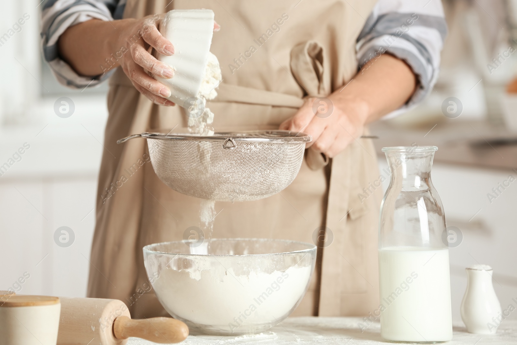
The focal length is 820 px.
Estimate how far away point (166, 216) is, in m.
1.260
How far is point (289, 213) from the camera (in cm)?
130.1
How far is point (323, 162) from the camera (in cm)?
127.1
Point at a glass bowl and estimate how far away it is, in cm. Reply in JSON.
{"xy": [230, 282], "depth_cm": 102.7}
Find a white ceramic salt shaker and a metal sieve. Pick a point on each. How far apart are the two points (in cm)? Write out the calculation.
White ceramic salt shaker: pixel (480, 301), depth ≈ 106.4 cm
Metal sieve: pixel (227, 163), depth ≈ 111.0 cm
Offset in the image plane ≈ 37.5 cm
Depth offset = 111.0 - 106.4 = 4.6 cm
Distance = √(offset in the image plane² + depth offset²) = √(37.5² + 4.6²) = 37.8 cm
